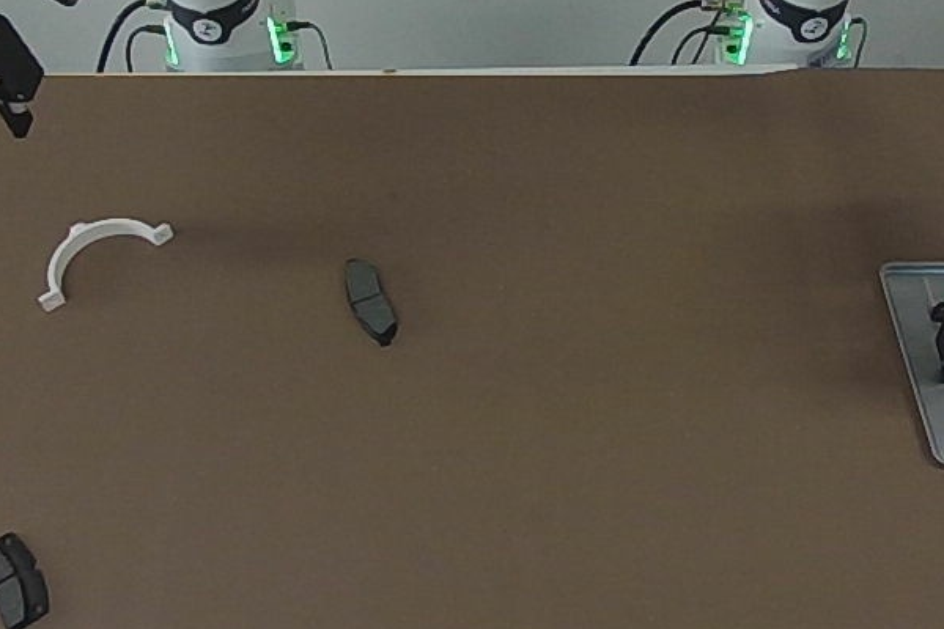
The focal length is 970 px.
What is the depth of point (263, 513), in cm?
89.7
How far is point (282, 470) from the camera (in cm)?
92.2
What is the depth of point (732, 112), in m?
1.21
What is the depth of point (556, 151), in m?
1.17
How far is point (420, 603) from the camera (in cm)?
85.3
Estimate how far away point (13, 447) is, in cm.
93.0
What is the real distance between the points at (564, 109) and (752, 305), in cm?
35.2
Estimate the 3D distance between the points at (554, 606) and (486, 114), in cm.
60.5
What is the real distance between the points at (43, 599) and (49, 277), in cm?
34.6
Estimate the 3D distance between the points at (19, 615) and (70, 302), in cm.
32.8
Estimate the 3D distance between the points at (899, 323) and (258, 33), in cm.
90.5
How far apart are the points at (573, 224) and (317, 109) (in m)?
0.36
